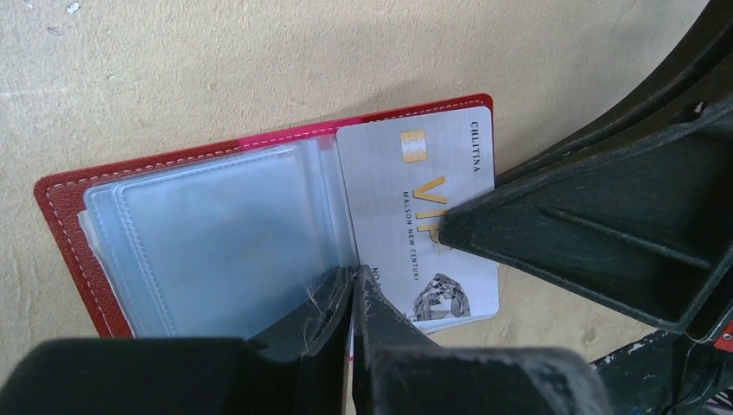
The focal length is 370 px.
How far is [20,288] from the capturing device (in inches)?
4.43

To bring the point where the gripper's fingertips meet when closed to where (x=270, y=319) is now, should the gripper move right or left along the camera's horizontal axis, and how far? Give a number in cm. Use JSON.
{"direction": "left", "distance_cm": 3.0}

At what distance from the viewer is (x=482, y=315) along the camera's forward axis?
6.70 inches

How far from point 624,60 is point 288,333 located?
21.2cm

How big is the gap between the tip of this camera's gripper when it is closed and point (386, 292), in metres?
0.018

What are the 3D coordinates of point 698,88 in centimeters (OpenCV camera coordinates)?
(9.2, -3.4, 10.3)

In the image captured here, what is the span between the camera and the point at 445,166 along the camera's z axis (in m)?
0.143

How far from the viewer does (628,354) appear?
0.263m

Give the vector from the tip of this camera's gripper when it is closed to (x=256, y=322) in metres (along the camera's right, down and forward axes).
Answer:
(-0.034, 0.015, -0.013)

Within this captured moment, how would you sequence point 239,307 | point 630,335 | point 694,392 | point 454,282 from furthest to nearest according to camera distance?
1. point 694,392
2. point 630,335
3. point 454,282
4. point 239,307

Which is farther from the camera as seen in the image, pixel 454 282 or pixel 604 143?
pixel 454 282

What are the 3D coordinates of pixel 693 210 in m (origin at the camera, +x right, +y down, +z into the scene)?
(0.098, 0.000, 0.112)

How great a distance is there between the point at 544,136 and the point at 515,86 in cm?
3.1

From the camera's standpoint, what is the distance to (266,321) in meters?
0.136

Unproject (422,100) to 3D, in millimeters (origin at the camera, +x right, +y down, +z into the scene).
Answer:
(20, -45, 150)

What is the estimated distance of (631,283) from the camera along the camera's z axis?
124 millimetres

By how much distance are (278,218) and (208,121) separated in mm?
39

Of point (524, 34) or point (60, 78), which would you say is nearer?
point (60, 78)

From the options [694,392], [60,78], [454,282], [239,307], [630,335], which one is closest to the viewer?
[60,78]

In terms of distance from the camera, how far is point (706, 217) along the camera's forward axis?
0.110 metres

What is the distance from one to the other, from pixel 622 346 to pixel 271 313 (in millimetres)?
253

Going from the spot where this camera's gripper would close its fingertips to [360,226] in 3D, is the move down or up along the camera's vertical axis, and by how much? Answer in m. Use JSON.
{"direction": "up", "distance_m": 0.019}

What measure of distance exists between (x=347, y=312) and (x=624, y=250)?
9.5 cm

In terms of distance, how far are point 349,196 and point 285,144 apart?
0.098 feet

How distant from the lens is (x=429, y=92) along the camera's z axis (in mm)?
151

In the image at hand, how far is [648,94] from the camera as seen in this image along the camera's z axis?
12.2cm

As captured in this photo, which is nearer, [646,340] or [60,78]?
[60,78]
